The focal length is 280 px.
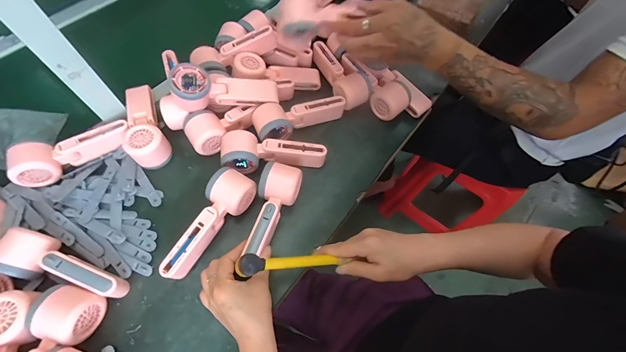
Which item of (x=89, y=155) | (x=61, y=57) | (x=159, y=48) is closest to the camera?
(x=61, y=57)

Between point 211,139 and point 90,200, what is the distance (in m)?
0.197

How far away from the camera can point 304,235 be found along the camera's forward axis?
1.362ft

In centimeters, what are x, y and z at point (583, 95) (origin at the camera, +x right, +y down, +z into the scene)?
(38.5, -11.5, 39.9)

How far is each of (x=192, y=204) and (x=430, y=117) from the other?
571mm

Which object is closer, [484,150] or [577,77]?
[577,77]

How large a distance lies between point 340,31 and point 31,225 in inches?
20.83

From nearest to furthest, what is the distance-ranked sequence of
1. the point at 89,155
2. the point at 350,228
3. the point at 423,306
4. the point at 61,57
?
the point at 61,57 → the point at 89,155 → the point at 423,306 → the point at 350,228

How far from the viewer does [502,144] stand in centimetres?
64.7

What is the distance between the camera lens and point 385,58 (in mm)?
435

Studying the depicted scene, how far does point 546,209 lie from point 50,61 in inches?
62.37

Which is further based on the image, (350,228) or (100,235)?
(350,228)

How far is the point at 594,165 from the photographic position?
596 millimetres

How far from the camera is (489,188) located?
0.791m

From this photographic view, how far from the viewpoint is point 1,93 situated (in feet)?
2.321

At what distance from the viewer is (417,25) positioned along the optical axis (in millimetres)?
405

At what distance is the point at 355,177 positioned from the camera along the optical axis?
1.553 feet

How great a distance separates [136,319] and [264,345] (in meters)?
0.183

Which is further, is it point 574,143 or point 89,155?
point 574,143

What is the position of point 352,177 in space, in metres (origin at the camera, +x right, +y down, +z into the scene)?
(0.067, 0.002, 0.473)

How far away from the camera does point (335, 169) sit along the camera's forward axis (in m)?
0.481

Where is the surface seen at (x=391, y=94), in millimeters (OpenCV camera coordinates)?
(139, -144, 493)
